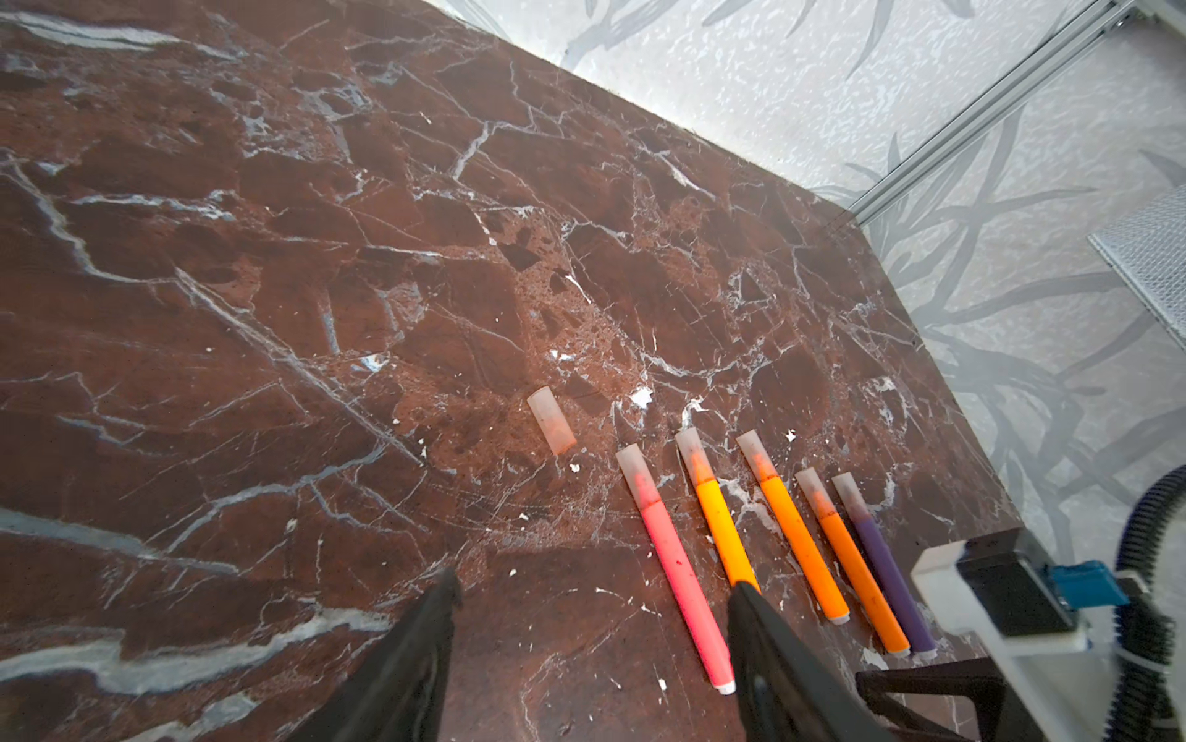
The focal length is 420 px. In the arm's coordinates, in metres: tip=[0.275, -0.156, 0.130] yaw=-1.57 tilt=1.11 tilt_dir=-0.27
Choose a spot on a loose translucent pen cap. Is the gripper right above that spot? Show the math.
Loose translucent pen cap: at (551, 428)
Spot straight below the gripper: (453, 636)
Offset right in the image ≈ 0.037 m
Offset up in the image ≈ 0.097 m
Image right, in the arm's axes = (cos(yaw), sin(yaw)) = (cos(-1.57), sin(-1.57)) = (0.001, -1.000)
Image up, in the arm's axes = (-sin(yaw), cos(yaw)) = (1.000, 0.001)
Move = offset right · image right + offset up · image up = 0.037 · (0.001, -1.000) + 0.097 · (1.000, 0.001) = (0.097, -0.037) m
New position = tip + move = (0.275, -0.156) + (0.097, -0.037) = (0.372, -0.193) m
Distance to move = √(0.097² + (-0.037)²) = 0.104 m
Lined up (within 0.02 m)? 0.104 ≥ 0.02, so no
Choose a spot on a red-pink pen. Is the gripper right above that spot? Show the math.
Red-pink pen: at (680, 579)
Spot straight below the gripper: (453, 636)
Offset right in the image ≈ 0.122 m
Offset up in the image ≈ 0.028 m
Image right, in the arm's axes = (cos(yaw), sin(yaw)) = (cos(-1.57), sin(-1.57)) = (0.001, -1.000)
Image up, in the arm's axes = (-sin(yaw), cos(yaw)) = (1.000, 0.001)
Move = offset right · image right + offset up · image up = 0.122 · (0.001, -1.000) + 0.028 · (1.000, 0.001) = (0.028, -0.122) m
New position = tip + move = (0.275, -0.156) + (0.028, -0.122) = (0.303, -0.278) m
Distance to move = √(0.028² + (-0.122)²) = 0.125 m
Lined up (within 0.02 m)? 0.125 ≥ 0.02, so no
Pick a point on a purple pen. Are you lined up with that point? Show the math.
Purple pen: at (888, 564)
Spot straight below the gripper: (453, 636)
Offset right in the image ≈ 0.333 m
Offset up in the image ≈ 0.049 m
Image right, in the arm's axes = (cos(yaw), sin(yaw)) = (cos(-1.57), sin(-1.57)) = (0.001, -1.000)
Image up, in the arm's axes = (-sin(yaw), cos(yaw)) = (1.000, 0.001)
Move = offset right · image right + offset up · image up = 0.333 · (0.001, -1.000) + 0.049 · (1.000, 0.001) = (0.049, -0.333) m
New position = tip + move = (0.275, -0.156) + (0.049, -0.333) = (0.324, -0.489) m
Distance to move = √(0.049² + (-0.333)²) = 0.337 m
Lined up (within 0.02 m)? 0.337 ≥ 0.02, so no
